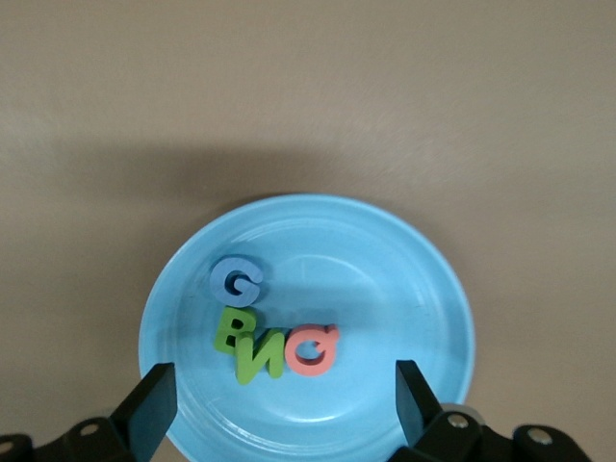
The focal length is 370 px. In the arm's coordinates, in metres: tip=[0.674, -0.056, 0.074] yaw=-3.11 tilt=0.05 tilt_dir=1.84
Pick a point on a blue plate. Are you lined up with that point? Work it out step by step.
Blue plate: at (343, 264)
Spot straight below the gripper: (290, 308)
Offset right in the image ~ 0.033 m
Offset up in the image ~ 0.029 m
Image right, in the arm's axes = (cos(yaw), sin(yaw)) = (cos(-3.11), sin(-3.11)) = (-1.000, -0.032)
Image up, in the arm's axes = (-sin(yaw), cos(yaw)) = (0.032, -1.000)
Move = offset right * image right + offset up * image up = 0.033 * (-1.000, -0.032) + 0.029 * (0.032, -1.000) = (-0.032, -0.030) m
Goal = tip + move = (0.674, -0.056) + (-0.032, -0.030) = (0.642, -0.086) m
Length of the move = sqrt((-0.032)**2 + (-0.030)**2) = 0.044 m
Lined up (within 0.02 m)? 0.044 >= 0.02, so no
